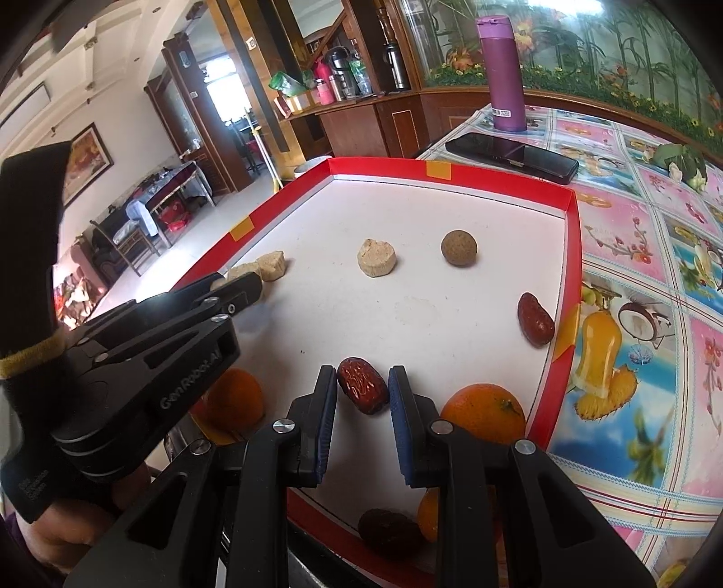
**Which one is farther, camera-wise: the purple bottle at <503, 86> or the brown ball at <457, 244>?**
the purple bottle

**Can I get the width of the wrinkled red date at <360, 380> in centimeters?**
1.7 cm

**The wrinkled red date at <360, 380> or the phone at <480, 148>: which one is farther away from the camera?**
the phone

